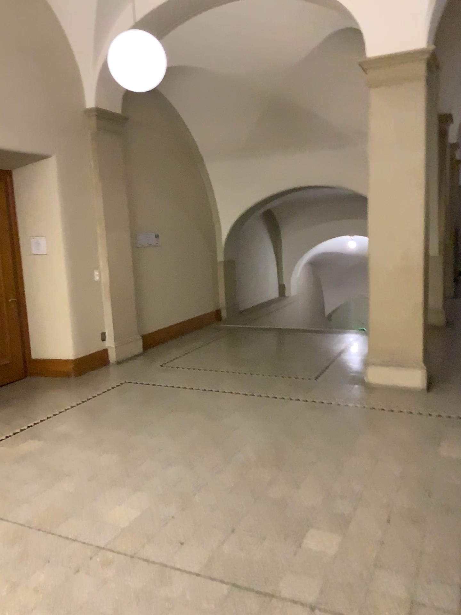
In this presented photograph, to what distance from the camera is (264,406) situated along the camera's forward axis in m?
4.87

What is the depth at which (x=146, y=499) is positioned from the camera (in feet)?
10.7

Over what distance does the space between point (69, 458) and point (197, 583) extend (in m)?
1.79

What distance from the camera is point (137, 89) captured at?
4.40 m

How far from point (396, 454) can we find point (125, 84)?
3706mm

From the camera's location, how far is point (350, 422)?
4.35 metres

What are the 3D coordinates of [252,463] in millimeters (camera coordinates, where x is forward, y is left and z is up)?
(3705, -165, -1185)

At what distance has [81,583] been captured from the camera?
251 centimetres

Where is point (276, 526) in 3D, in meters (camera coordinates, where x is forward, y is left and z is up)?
(2.92, -0.27, -1.29)

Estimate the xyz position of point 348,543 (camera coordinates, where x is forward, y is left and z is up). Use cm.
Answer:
(273, -64, -130)

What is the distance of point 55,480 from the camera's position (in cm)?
357

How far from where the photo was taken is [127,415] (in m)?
4.76

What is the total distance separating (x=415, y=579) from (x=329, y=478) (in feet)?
3.38

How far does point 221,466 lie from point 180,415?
1.11m

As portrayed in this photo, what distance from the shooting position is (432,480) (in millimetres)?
3334

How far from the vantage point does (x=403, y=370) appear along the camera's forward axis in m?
4.95
